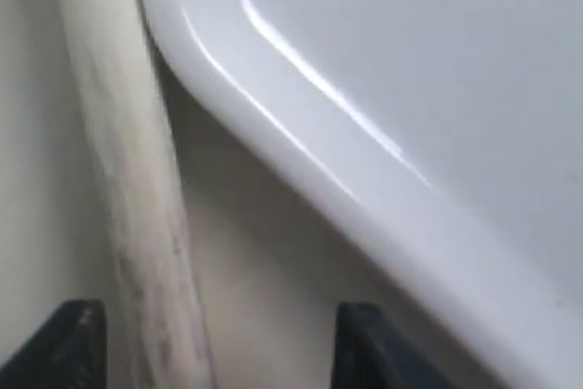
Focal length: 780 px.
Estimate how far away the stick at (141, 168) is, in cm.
12.7
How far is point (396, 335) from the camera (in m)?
0.105
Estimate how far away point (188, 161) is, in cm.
13.9
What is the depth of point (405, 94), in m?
0.139
